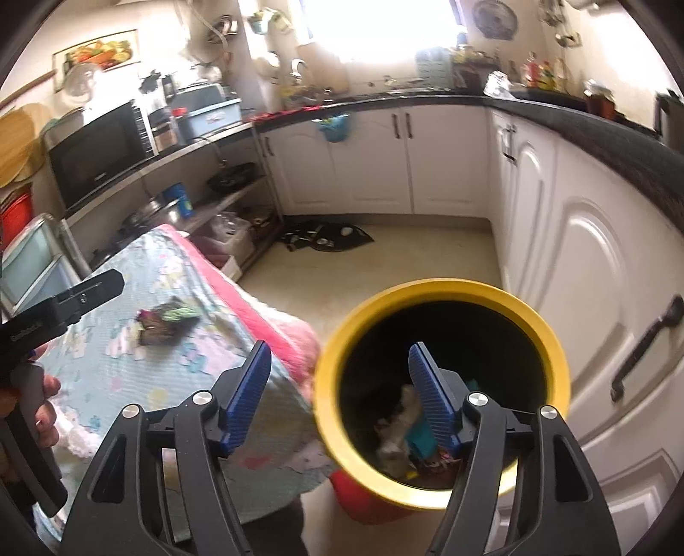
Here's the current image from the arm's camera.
Between the surface at (504, 209) and the surface at (296, 146), the distance is 112.8cm.
The distance between the lens and the surface at (421, 253) is 126.4cm.
The z-distance from the camera to the surface at (504, 209) is 83.6cm.
Going straight from the surface at (533, 277) to the surface at (421, 253) covers 79.6cm.
In this image, the depth of the surface at (296, 146) is roughly 134.1cm.
Measured in 3D, the distance from the surface at (192, 258) to the surface at (512, 127) is 91.1cm.
The surface at (192, 258) has a depth from the camera of 43.3cm.
Measured from the camera, the farther of the surface at (512, 127) and the surface at (533, 277) is the surface at (512, 127).
